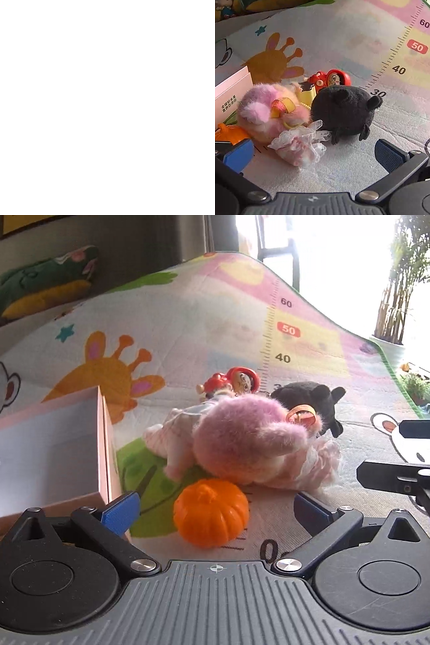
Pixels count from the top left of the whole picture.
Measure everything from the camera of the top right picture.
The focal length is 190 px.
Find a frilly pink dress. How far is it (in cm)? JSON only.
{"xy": [300, 147], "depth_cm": 19.8}
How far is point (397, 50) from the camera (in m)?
0.41
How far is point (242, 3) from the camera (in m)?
1.09
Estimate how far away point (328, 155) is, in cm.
22.4
